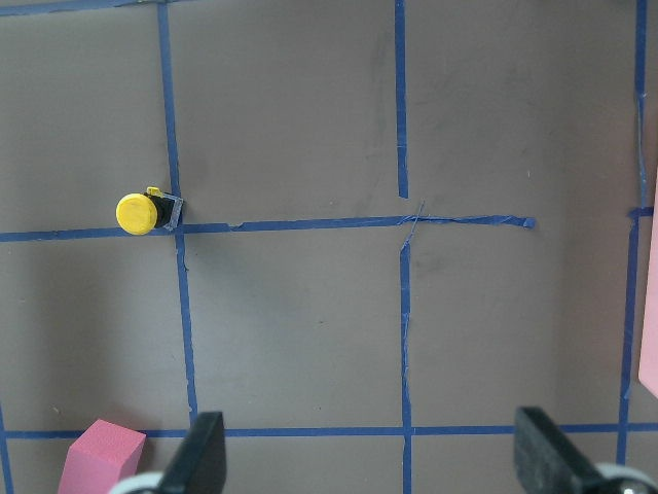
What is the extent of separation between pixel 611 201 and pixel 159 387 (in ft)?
1.737

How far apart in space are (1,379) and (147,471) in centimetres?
20.2

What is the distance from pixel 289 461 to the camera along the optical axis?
0.550 metres

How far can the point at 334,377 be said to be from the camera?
53.3cm

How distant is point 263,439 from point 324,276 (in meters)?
0.205

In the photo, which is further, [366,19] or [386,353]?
[386,353]

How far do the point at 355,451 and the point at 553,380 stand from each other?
9.19 inches

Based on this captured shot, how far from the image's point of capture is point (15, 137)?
0.514 m

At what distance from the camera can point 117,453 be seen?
1.673 feet

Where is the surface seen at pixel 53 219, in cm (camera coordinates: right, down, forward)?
(-30.4, -3.2, 52.5)

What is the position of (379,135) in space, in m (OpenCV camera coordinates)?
(0.051, -0.117, 0.493)

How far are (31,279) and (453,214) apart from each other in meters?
0.473

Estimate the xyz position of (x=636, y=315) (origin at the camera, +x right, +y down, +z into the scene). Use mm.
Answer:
(325, 71, 505)

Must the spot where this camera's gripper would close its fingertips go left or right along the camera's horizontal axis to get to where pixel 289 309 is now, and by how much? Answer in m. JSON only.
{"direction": "left", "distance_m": 0.057}

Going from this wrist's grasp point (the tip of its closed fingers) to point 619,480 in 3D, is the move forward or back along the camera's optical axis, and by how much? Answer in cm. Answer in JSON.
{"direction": "back", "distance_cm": 5.6}

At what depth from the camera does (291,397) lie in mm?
539

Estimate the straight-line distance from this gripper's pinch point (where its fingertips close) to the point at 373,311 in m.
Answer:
0.361

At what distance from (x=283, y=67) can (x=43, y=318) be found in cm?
38.8

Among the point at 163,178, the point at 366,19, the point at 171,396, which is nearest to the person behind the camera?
the point at 366,19

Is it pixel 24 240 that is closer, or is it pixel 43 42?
pixel 43 42

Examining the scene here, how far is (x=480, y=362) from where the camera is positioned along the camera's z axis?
1.710ft

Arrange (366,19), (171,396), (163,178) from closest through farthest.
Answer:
(366,19) → (163,178) → (171,396)

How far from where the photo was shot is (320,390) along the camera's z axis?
536 millimetres

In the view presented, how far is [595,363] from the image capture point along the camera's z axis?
51.4 cm

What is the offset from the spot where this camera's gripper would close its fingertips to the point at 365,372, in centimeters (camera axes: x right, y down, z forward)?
(2.7, 7.9, 37.0)

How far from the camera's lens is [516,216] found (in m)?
0.497
